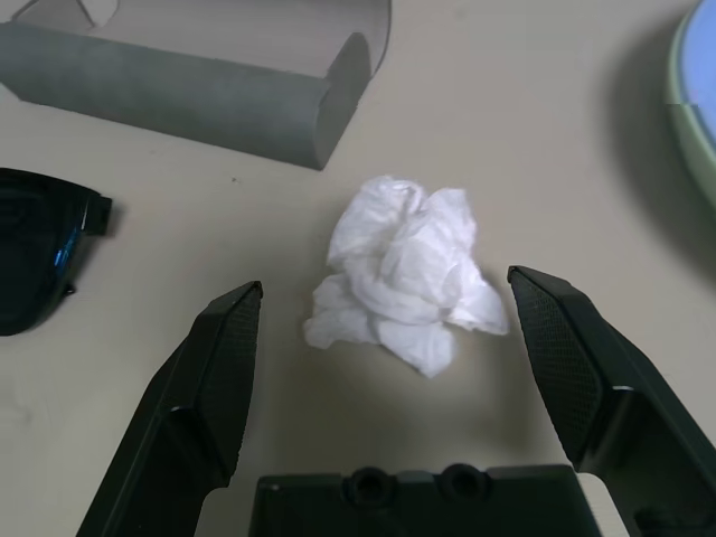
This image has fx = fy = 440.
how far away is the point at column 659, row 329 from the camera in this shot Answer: 13.1 cm
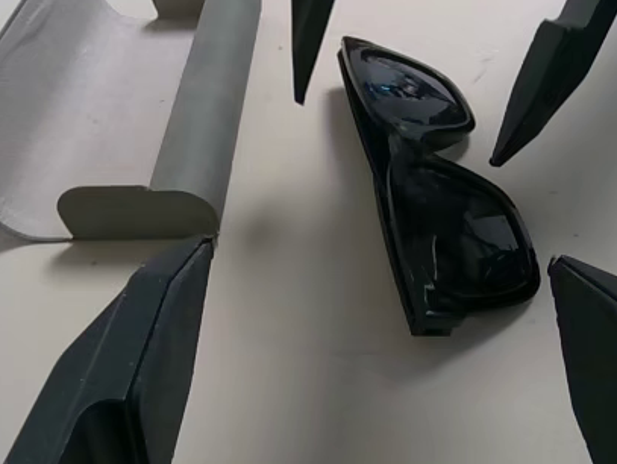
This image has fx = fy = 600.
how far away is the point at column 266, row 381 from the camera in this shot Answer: 18.6 cm
